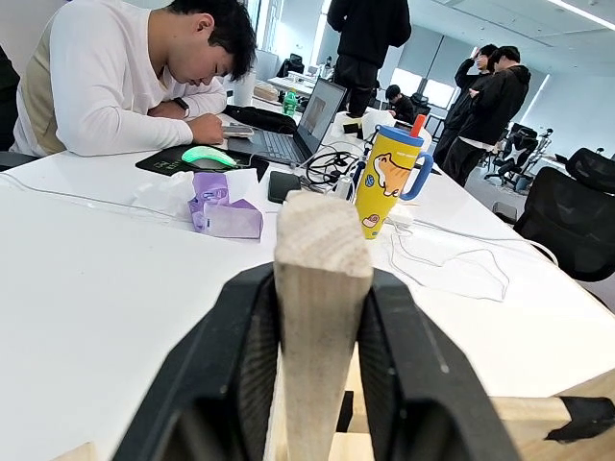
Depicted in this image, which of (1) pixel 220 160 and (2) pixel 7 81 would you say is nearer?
(1) pixel 220 160

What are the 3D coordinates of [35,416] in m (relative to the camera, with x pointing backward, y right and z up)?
(-0.223, -0.218, -0.129)

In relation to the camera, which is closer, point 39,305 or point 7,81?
point 39,305

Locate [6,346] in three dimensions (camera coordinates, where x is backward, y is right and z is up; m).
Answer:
(-0.259, -0.279, -0.086)

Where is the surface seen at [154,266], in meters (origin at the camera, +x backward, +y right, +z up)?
(-0.396, -0.217, -0.021)

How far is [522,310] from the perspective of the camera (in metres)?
0.57

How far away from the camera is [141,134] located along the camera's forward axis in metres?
0.65

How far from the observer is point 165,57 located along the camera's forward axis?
0.82 m

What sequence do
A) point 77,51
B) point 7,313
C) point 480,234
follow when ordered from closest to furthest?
point 7,313 → point 77,51 → point 480,234

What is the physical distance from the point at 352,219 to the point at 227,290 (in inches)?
1.57

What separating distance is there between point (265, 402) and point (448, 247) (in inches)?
29.05

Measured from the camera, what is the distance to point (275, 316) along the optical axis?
0.08 meters

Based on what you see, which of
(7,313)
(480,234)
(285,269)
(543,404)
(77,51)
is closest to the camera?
(285,269)

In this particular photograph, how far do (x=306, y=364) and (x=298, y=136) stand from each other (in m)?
1.11

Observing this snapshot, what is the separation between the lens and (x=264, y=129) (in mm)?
1178

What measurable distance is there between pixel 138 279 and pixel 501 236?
0.97 meters

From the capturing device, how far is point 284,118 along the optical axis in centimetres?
119.9

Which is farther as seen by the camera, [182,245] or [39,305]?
[182,245]

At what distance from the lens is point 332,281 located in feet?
0.23

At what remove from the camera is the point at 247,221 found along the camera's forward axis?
47.4cm

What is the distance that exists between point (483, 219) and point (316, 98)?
71.9 cm

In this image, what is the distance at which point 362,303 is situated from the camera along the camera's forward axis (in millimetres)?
75

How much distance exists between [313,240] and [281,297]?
0.68 inches
